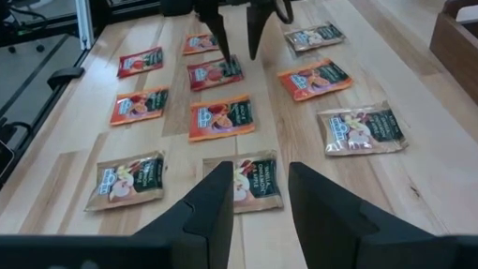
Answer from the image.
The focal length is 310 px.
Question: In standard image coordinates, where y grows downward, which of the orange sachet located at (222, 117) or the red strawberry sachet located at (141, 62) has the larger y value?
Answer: the orange sachet

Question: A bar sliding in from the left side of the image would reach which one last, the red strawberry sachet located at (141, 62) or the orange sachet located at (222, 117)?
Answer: the orange sachet

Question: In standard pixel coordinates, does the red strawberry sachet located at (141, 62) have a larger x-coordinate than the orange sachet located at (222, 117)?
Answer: no

